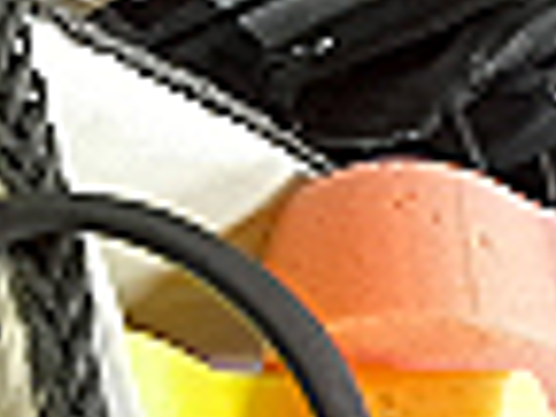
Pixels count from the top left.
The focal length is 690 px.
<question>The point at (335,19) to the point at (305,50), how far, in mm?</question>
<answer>84 mm</answer>
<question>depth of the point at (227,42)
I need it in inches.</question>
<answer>70.6 in</answer>
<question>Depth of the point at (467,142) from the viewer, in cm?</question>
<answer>115.4 cm</answer>
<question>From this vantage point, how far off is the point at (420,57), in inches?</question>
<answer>51.2 in</answer>
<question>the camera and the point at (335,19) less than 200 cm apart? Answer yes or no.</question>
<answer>Yes</answer>
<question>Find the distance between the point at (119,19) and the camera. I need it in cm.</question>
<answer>120.2 cm</answer>
